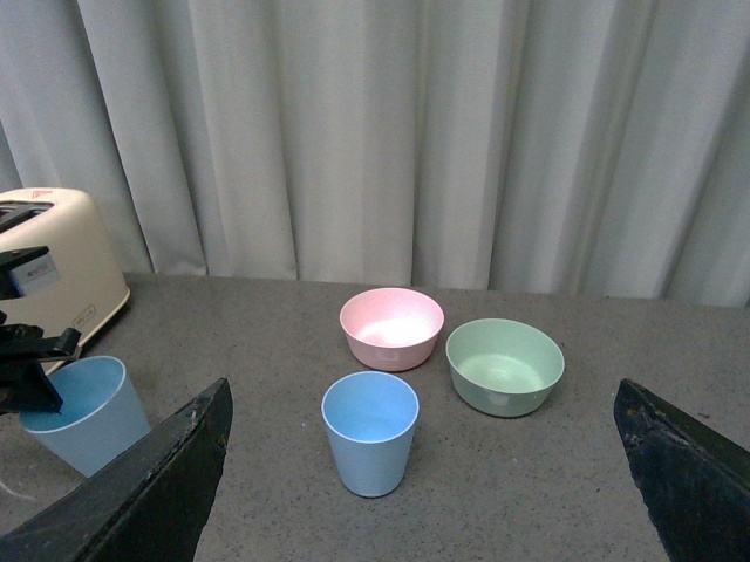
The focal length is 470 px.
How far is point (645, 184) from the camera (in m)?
0.60
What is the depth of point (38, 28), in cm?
51.9
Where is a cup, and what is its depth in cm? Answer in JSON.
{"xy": [370, 409], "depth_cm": 41.3}
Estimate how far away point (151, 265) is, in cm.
71.4
